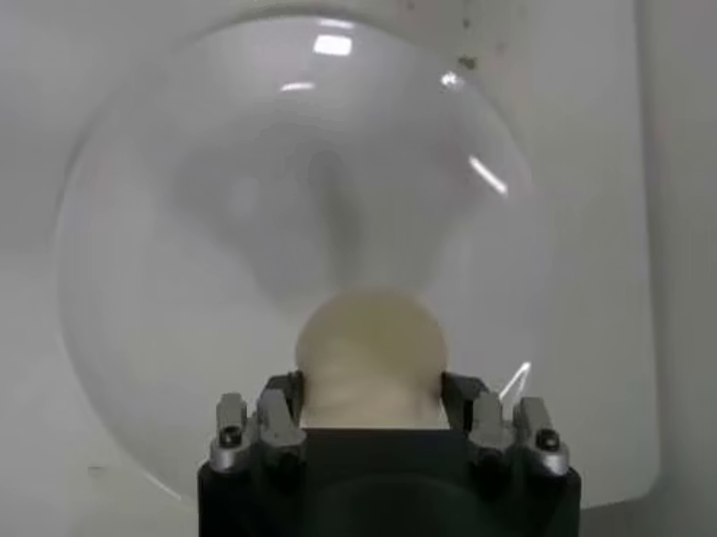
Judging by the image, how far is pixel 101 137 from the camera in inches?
10.70

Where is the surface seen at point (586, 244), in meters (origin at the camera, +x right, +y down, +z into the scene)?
(0.171, -0.018, 0.365)

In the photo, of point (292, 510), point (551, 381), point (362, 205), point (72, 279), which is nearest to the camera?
point (292, 510)

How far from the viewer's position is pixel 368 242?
1.068 ft

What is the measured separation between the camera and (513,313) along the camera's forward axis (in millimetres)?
347

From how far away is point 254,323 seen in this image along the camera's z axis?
0.307 meters

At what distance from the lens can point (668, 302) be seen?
0.378 m

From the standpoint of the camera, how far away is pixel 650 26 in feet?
1.239

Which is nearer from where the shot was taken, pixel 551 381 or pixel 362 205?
pixel 362 205

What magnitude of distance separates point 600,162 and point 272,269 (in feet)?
0.849

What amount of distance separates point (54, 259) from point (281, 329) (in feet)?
0.447

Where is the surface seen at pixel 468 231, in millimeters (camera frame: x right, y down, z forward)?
(76, -26, 339)

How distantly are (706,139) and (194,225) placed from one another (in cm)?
36.6

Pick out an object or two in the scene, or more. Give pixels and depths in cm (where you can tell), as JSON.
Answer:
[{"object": "baozi", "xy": [371, 355]}, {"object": "plate", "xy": [184, 219], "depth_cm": 29.6}]

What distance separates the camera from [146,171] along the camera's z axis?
0.934 ft

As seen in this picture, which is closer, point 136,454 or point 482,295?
point 136,454

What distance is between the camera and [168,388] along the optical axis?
0.956ft

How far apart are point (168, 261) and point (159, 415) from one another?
9.3 cm
